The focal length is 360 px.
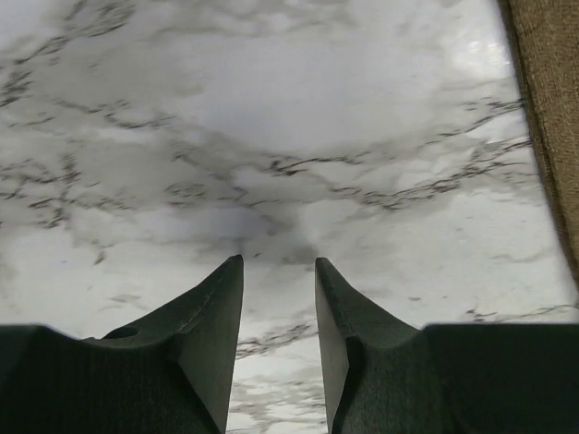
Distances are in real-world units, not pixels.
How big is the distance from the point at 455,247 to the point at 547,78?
0.071 meters

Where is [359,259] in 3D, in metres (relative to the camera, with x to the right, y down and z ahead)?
(0.030, 0.018, 0.157)

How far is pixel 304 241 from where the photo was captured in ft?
0.491

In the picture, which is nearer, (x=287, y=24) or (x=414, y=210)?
(x=287, y=24)

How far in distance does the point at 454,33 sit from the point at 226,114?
0.233 feet

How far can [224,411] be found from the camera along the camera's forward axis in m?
0.112

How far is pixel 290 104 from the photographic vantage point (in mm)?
113

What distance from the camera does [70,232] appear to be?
0.145m

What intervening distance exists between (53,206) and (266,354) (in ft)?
0.426

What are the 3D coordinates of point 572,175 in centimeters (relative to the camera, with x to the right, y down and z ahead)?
(10.3, -1.5, 12.9)

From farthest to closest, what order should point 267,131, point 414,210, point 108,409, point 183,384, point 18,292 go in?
point 18,292 > point 414,210 > point 267,131 > point 183,384 > point 108,409

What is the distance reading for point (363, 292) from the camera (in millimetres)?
171

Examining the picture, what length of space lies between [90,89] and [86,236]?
0.064m

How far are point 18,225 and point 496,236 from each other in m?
0.194

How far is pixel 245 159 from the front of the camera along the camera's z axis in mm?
125

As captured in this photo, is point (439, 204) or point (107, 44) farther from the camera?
point (439, 204)

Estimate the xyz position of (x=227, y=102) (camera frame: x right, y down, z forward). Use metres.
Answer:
(-0.019, -0.035, 0.113)

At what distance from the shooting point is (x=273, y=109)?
0.114 meters

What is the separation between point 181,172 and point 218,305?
53mm

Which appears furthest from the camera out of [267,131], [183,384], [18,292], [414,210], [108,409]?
[18,292]

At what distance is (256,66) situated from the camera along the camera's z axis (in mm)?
106

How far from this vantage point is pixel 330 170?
12.9cm

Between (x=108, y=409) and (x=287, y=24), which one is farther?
(x=287, y=24)
